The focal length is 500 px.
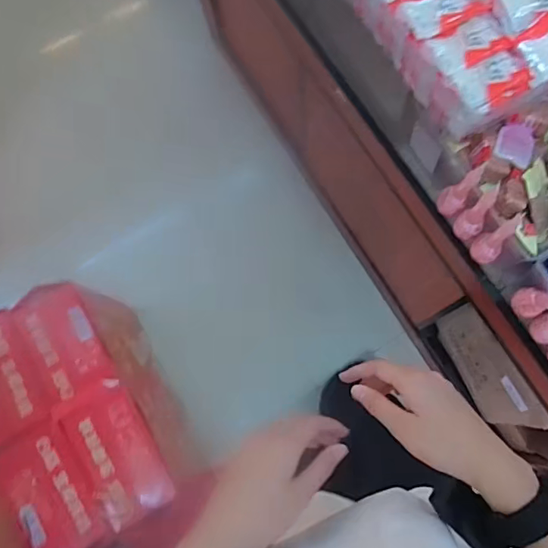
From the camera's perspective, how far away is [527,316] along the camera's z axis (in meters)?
0.696

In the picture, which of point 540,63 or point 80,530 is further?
point 80,530

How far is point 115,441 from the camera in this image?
109.8 centimetres

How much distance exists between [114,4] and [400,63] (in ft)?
7.456

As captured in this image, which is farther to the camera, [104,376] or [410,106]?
[104,376]

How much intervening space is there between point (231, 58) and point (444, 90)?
3.362 ft

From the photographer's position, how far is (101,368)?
1.139 meters

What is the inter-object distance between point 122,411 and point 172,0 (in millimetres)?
2247

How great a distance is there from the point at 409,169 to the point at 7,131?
80.68 inches

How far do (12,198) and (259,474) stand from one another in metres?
2.281

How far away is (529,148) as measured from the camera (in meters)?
0.688

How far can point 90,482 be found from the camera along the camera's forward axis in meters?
1.089

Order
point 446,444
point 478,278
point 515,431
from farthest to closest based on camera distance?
point 515,431, point 478,278, point 446,444

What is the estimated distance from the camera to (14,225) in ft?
7.652

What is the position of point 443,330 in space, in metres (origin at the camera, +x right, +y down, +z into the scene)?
(0.420, 0.138, 1.197)

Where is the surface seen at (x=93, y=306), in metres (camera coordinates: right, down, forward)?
(-0.425, 0.076, 1.247)

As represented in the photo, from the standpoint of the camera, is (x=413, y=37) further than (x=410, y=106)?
No

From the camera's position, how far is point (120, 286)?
2.797 m

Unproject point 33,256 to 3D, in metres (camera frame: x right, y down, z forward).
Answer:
(-1.087, -0.087, 2.409)

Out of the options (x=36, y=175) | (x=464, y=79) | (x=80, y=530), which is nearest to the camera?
(x=464, y=79)

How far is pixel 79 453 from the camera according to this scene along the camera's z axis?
1104mm

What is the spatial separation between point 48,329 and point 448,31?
3.344 ft

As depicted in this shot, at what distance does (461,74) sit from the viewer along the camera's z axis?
0.614 meters
